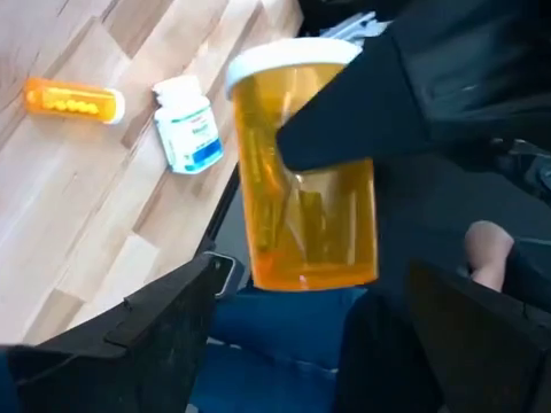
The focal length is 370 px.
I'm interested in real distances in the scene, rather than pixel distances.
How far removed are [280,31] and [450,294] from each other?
0.52 m

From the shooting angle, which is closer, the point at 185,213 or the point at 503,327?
the point at 503,327

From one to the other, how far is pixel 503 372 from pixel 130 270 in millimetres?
334

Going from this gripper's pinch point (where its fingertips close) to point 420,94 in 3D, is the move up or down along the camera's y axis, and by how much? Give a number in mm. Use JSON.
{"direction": "up", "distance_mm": 45}

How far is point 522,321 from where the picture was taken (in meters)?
0.07

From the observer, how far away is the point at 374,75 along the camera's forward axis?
0.284ft

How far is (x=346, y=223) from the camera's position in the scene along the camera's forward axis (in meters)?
0.12

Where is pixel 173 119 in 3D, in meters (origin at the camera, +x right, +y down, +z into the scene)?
(-0.091, -0.077, 0.334)

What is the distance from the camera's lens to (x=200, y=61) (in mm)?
395

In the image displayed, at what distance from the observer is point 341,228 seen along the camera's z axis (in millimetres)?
115

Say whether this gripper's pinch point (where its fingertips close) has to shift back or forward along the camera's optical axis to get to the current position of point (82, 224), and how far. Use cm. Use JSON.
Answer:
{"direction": "forward", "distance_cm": 19.2}

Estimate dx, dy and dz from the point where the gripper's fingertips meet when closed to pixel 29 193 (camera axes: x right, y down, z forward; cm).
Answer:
(-18.6, -2.9, 15.4)

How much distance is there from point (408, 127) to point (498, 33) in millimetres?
26

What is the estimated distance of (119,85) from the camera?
0.32m

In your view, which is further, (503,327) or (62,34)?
(62,34)

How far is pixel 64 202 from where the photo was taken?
11.26 inches

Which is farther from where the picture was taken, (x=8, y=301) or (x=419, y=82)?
(x=8, y=301)

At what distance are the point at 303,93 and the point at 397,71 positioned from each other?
35 millimetres

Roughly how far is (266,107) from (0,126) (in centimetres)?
21.9

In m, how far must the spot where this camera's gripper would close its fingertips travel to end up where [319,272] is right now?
0.006

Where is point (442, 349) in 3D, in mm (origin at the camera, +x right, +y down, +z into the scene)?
(39, 34, 86)

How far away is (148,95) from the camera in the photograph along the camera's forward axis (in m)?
0.34

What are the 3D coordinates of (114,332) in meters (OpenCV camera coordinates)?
(-0.027, 0.021, 0.062)

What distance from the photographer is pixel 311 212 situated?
0.375ft

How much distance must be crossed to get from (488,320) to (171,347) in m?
0.06

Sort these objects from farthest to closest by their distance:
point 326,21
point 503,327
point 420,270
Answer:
point 326,21 → point 420,270 → point 503,327

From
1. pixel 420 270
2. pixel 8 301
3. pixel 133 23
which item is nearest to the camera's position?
pixel 420 270
